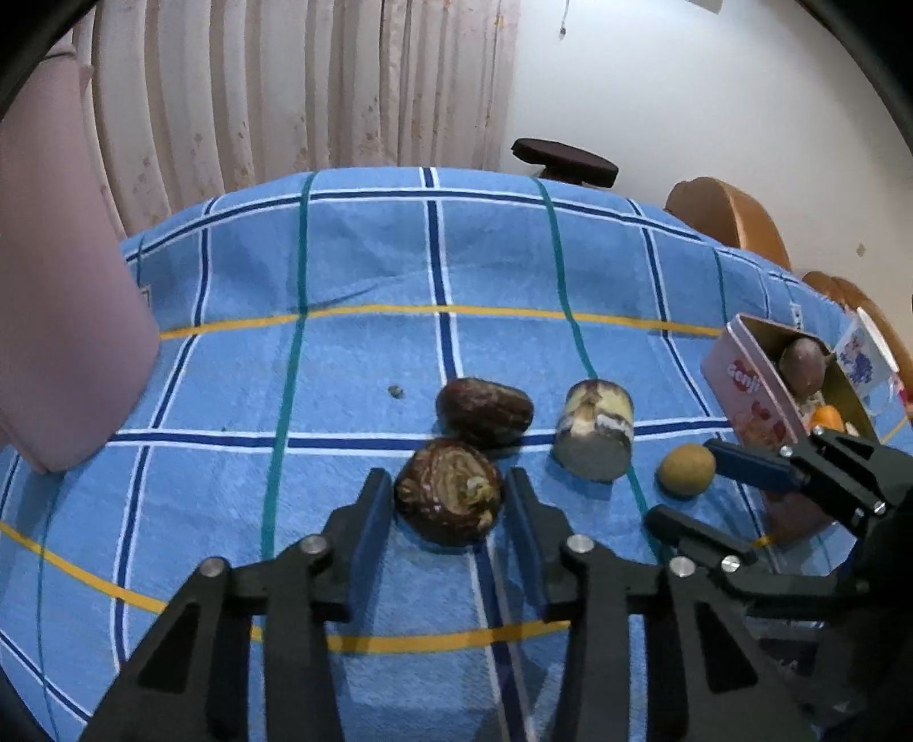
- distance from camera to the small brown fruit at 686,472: 5.0 in.
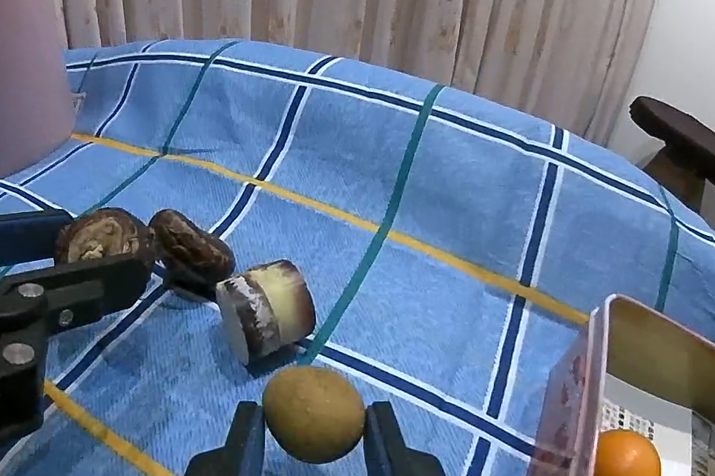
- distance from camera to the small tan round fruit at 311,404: 4.3 in.
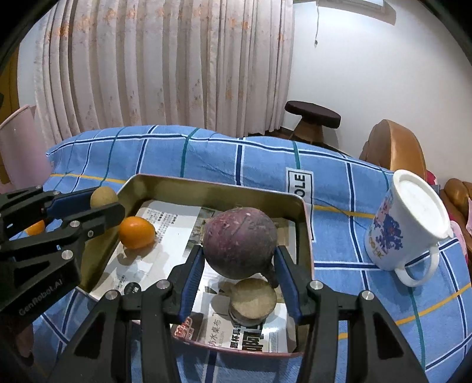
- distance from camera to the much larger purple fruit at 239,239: 3.8 in.
